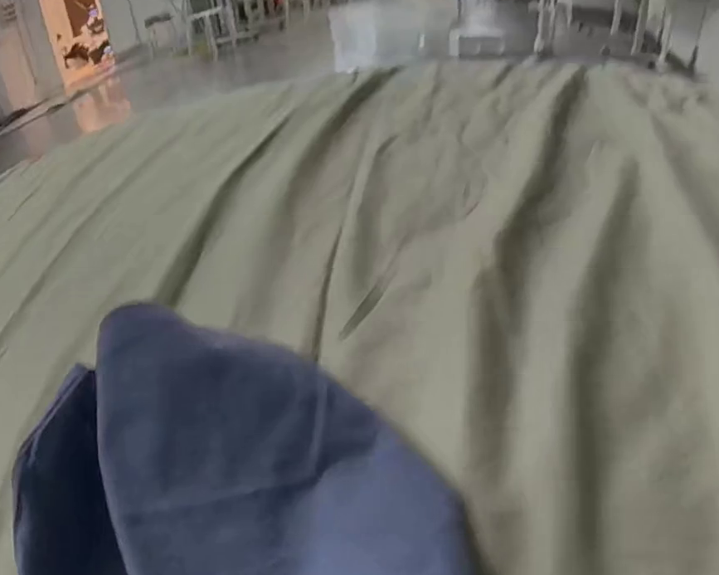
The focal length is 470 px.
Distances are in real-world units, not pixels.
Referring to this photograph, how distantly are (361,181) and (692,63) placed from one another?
318.7 cm

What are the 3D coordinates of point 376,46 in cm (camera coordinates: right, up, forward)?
(3.7, 182.3, 335.5)

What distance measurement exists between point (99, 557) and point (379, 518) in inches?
5.87

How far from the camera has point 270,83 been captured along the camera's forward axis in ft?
2.104

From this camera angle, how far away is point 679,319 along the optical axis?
18.7 centimetres

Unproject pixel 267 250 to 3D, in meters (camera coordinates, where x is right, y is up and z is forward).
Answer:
(-0.054, 0.023, 0.281)

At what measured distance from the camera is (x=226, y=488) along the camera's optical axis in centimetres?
19.2

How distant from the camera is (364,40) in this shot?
11.885 ft

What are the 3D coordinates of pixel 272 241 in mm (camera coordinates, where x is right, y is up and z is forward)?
(-53, 29, 289)

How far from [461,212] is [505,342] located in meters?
0.110

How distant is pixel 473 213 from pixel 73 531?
27.7 cm

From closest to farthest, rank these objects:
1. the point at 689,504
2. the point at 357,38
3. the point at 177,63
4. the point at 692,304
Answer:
the point at 689,504 → the point at 692,304 → the point at 357,38 → the point at 177,63

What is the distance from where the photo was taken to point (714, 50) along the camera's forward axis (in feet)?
6.698

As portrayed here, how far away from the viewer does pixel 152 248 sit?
317mm

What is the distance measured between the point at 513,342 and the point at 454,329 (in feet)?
0.087

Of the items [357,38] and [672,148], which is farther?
[357,38]

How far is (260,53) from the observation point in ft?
12.817

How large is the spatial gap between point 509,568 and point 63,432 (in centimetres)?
22.0

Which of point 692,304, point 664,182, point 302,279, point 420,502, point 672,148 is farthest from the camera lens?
point 672,148

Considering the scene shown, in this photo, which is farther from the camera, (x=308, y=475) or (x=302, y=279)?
(x=302, y=279)

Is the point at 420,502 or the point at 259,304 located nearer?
the point at 420,502

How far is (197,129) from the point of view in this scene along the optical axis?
20.78 inches

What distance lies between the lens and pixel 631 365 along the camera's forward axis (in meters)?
0.171
